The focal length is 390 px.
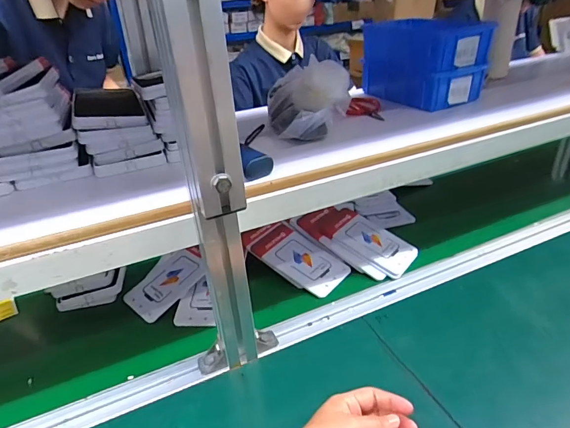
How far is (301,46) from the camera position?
1.23m

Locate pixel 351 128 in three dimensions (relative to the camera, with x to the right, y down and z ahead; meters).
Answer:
(0.103, -0.133, 0.611)

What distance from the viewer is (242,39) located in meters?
1.22

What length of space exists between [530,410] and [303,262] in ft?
1.17

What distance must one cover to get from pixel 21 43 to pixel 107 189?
0.41m

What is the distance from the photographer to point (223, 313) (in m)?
0.46

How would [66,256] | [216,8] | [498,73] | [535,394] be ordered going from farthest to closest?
[498,73]
[535,394]
[66,256]
[216,8]

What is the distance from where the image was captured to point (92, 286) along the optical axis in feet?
1.99

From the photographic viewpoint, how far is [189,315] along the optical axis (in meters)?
0.59

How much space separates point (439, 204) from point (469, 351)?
664mm

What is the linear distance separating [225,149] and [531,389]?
0.45 meters

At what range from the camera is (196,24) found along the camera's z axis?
278mm

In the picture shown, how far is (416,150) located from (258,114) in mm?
234

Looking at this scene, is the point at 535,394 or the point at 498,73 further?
the point at 498,73

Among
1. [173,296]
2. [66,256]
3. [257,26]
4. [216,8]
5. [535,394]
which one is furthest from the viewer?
[257,26]

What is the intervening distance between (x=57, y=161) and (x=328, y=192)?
0.33 m

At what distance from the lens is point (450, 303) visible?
581 millimetres

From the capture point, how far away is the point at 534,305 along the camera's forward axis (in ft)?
1.89

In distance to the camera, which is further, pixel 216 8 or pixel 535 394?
pixel 535 394

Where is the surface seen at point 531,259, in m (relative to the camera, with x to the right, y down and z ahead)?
(0.412, 0.076, 0.660)

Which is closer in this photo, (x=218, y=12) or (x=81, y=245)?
(x=218, y=12)

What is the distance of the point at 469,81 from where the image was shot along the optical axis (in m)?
0.65

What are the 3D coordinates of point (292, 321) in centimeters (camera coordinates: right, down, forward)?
(1.0, 15.6, 57.5)
